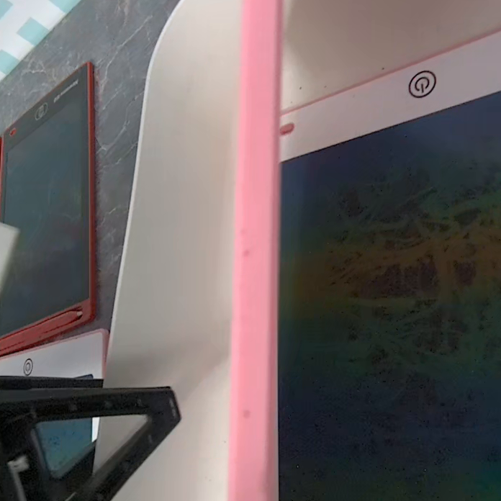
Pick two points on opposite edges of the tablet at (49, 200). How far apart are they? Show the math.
Real size ≈ 22.4 cm
Endpoints: (42, 339), (56, 86)
Size in the image = sqrt((56 - 42)^2 + (339 - 86)^2) = 253 px
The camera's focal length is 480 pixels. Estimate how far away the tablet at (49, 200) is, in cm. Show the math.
Depth = focal length * real size / size in the image = 480 * 22.4 / 253 = 42.5 cm
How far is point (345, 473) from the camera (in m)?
0.22
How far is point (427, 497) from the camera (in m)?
0.20
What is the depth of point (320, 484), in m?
0.23
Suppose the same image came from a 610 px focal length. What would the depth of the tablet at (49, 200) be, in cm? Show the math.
Depth = focal length * real size / size in the image = 610 * 22.4 / 253 = 54.0 cm
